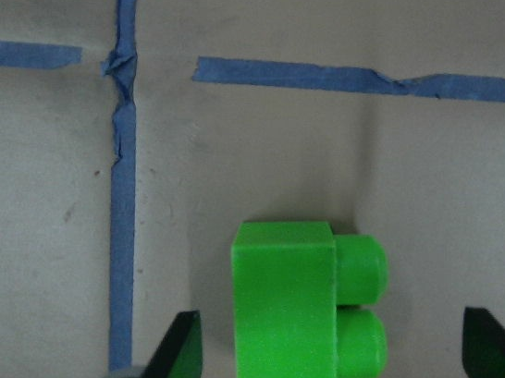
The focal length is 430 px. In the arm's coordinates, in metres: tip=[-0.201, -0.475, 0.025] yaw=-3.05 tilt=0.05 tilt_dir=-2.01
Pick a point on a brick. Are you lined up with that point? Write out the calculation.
Brick: at (288, 307)
Going straight down, the gripper lands at: (329, 319)
Offset right in the image: about -0.015 m
Offset up in the image: about 0.006 m
Image right, in the arm's axes = (cos(yaw), sin(yaw)) = (cos(-3.05), sin(-3.05)) = (-0.996, -0.091)
Image up, in the arm's axes = (-sin(yaw), cos(yaw)) = (0.091, -0.996)
Move = offset right * image right + offset up * image up = -0.015 * (-0.996, -0.091) + 0.006 * (0.091, -0.996) = (0.015, -0.005) m
Goal = tip + move = (-0.201, -0.475) + (0.015, -0.005) = (-0.186, -0.480) m
Length of the move = sqrt(0.015^2 + (-0.005)^2) = 0.016 m
Lined up (within 0.02 m)? 0.016 < 0.02, so yes
